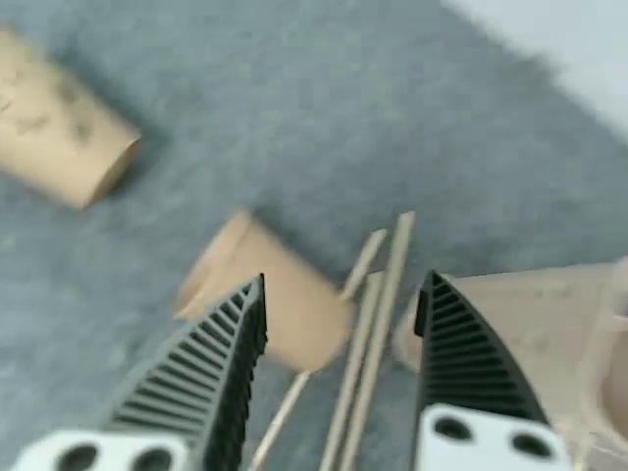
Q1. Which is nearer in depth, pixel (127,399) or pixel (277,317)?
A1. pixel (127,399)

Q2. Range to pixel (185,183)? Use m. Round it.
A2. approximately 0.30 m

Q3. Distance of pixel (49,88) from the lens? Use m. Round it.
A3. approximately 0.24 m

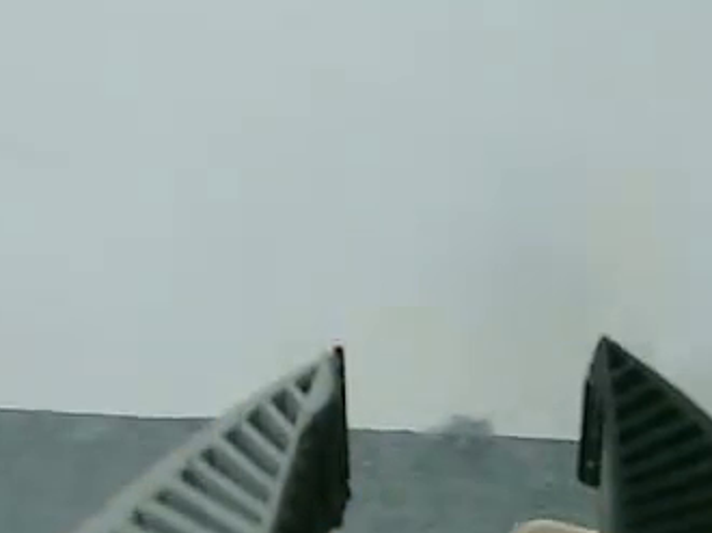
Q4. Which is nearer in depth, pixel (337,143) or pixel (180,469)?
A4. pixel (180,469)

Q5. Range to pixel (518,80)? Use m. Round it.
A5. approximately 0.47 m

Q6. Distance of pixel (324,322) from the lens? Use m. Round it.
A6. approximately 0.56 m

